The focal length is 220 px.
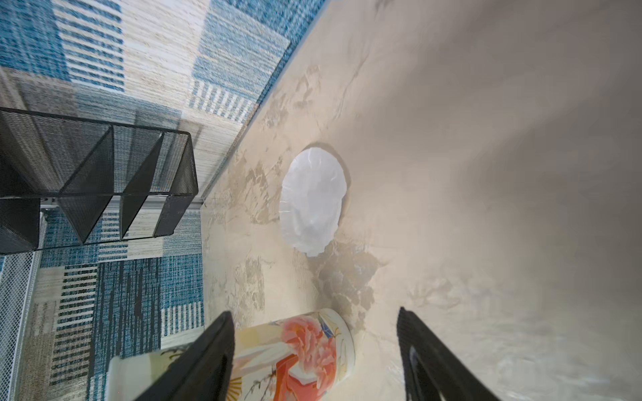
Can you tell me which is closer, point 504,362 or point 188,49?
point 504,362

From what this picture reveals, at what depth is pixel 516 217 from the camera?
0.13 meters

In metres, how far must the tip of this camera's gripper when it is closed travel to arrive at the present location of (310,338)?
0.11

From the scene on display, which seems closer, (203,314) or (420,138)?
(420,138)

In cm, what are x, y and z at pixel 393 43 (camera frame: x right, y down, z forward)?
(6.4, -12.3, 19.1)

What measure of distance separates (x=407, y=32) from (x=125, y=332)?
0.87 meters

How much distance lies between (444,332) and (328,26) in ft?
0.98

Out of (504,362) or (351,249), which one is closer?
(504,362)

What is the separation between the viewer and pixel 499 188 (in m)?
0.13

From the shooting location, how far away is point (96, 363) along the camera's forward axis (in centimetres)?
56.5

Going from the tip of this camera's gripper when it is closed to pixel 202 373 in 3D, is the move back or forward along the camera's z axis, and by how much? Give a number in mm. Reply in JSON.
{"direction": "back", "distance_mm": 26}

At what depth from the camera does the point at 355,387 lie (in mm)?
212

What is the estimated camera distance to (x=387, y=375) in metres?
0.19

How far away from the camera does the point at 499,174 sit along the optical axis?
0.435 ft

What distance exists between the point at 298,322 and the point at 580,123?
0.22 m

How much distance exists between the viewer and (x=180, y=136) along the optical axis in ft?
1.47

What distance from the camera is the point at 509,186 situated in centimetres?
12.9

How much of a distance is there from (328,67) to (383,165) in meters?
0.14

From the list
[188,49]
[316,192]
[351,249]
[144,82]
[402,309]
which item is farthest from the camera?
[144,82]

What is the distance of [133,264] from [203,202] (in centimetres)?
25.4

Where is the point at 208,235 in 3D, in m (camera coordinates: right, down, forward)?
(-0.313, 0.100, 0.654)

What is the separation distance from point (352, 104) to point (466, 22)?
102 millimetres

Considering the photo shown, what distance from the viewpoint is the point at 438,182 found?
0.522 ft

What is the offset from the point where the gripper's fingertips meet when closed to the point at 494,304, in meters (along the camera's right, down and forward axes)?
(0.103, 0.007, 0.037)

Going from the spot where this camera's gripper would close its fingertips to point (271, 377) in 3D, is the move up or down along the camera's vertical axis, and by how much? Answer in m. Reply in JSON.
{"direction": "down", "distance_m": 0.066}

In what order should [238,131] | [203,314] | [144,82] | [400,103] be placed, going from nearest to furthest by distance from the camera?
[400,103] → [144,82] → [238,131] → [203,314]

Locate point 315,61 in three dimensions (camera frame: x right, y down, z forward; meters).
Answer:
(-0.002, -0.156, 0.275)
